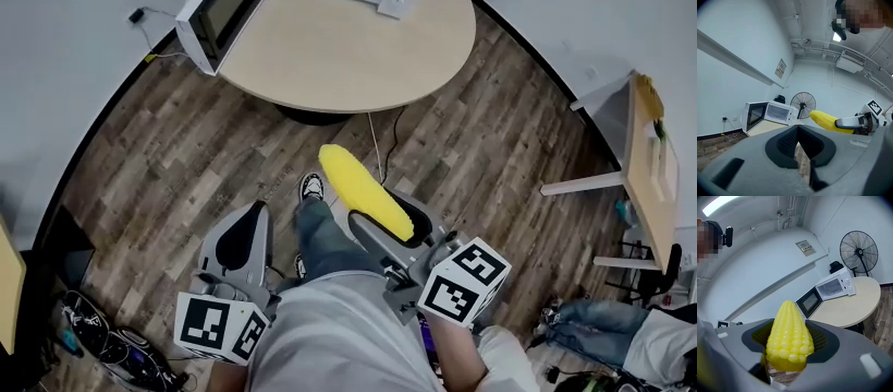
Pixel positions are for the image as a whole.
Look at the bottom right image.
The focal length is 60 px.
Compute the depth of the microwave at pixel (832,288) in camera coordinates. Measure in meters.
Approx. 0.82m.
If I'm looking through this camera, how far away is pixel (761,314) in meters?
Approx. 1.34m.
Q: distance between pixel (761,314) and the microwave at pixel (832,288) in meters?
Approx. 1.67m.
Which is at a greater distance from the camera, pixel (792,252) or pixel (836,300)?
Pixel (792,252).
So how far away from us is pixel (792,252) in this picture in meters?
Approx. 1.36m.
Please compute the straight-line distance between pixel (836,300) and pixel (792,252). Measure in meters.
Approx. 1.51m.
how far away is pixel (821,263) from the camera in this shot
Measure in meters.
Approx. 1.56m.
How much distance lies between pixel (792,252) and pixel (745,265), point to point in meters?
Approx. 1.31m.
